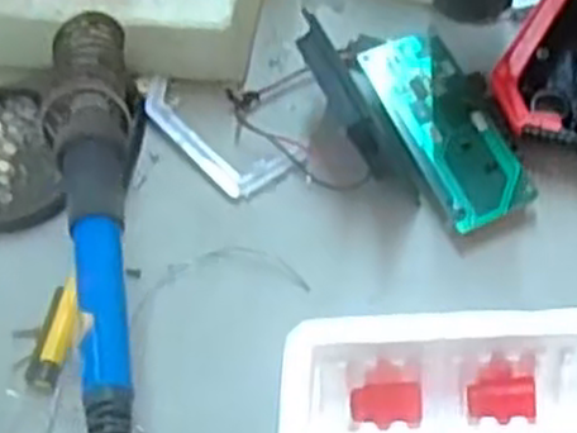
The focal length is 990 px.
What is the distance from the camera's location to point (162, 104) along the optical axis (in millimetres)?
469

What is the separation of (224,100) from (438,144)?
0.338 ft

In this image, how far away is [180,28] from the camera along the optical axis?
1.444ft

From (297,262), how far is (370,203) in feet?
0.138

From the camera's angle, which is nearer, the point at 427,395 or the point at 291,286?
the point at 427,395

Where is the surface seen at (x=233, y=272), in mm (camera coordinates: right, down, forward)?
(-22, 23, 422)

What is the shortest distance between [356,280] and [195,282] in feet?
0.216

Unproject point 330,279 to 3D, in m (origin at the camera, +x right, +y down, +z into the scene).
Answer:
(0.018, 0.026, 0.418)

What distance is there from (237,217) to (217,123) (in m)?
0.050

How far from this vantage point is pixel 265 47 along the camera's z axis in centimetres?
48.8

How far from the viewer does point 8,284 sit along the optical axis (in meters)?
0.429

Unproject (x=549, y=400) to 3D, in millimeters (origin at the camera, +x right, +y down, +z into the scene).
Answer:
(97, 69, 361)

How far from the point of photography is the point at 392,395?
0.369 meters

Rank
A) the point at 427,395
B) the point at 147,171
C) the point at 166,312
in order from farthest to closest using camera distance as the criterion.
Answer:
the point at 147,171
the point at 166,312
the point at 427,395

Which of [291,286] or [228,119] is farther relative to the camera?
[228,119]

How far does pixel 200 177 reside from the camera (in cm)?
44.9

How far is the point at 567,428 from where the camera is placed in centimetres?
34.5

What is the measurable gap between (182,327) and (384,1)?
20.0 centimetres

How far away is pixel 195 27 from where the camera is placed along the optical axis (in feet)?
1.446

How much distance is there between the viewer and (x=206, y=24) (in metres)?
0.441

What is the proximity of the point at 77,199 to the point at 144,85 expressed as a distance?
15.8 centimetres

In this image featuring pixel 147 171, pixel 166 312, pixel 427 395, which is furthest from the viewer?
pixel 147 171

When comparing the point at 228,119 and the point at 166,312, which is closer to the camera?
the point at 166,312
